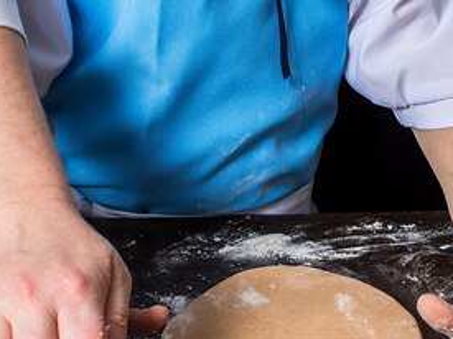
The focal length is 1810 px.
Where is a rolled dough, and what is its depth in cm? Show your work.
Position in the image: (290, 320)
Endpoints: (168, 323), (412, 316)
Size in pixels = √((412 − 168)² + (323 − 316)²) = 244 px
Actual size ≈ 16.5 cm
Depth = focal length × actual size ÷ size in pixels = 1810 × 16.5 ÷ 244 = 122.4 cm
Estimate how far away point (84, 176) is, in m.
1.376
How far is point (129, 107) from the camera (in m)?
1.323
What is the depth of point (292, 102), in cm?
136.4
